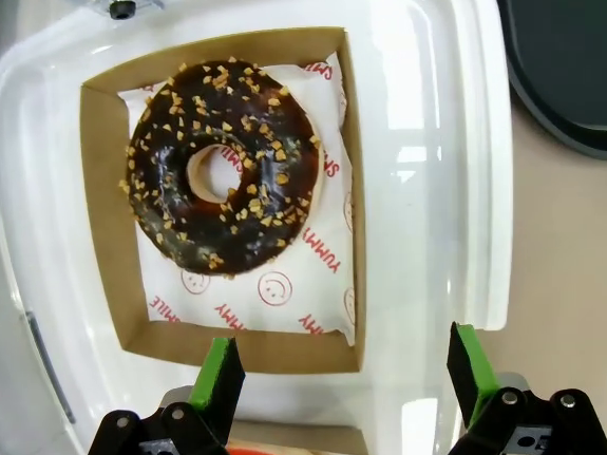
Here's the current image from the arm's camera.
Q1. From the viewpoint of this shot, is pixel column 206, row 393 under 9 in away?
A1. Yes

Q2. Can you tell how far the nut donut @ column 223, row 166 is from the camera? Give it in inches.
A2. 7.3 in

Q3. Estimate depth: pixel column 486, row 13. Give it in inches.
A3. 4.9 in

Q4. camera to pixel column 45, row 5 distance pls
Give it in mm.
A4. 189 mm

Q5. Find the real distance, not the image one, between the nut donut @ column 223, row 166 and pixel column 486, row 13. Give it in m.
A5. 0.140 m

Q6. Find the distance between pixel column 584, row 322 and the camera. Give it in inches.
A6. 6.6 in

